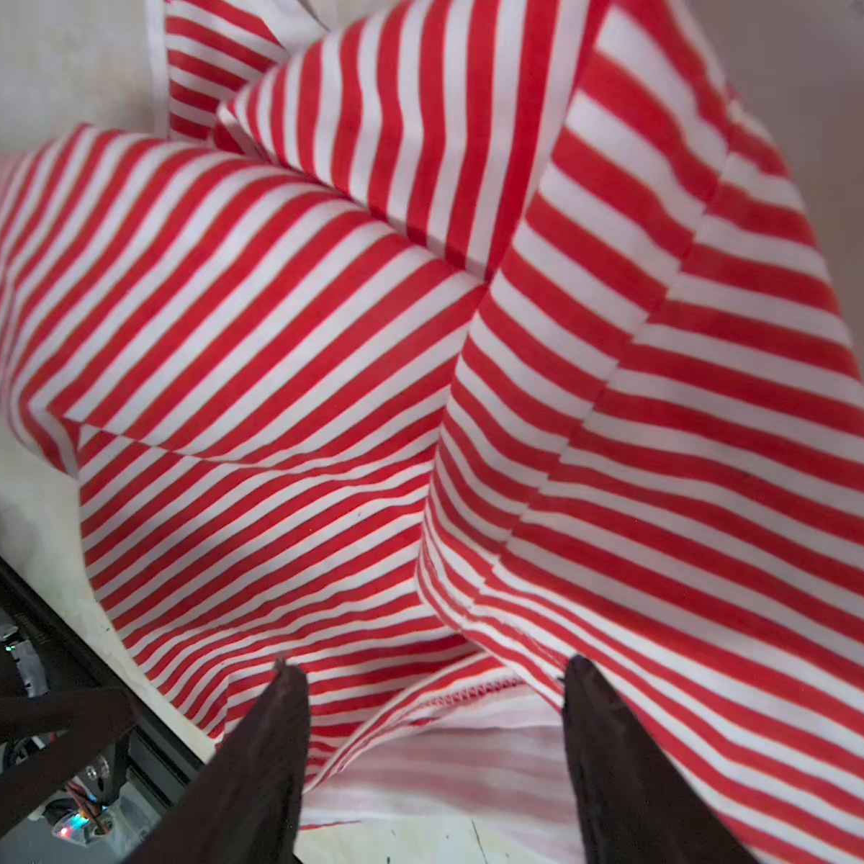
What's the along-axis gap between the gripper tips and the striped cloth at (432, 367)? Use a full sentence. Along where the gripper points, the separation between its tips and the striped cloth at (432, 367) is 2.0 inches.
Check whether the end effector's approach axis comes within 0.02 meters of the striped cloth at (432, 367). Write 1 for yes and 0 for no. 0
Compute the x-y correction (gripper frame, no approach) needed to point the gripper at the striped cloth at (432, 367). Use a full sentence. The sideways and vertical offset from the gripper's axis to the striped cloth at (432, 367) is 0.1 inches to the left and 1.8 inches up.
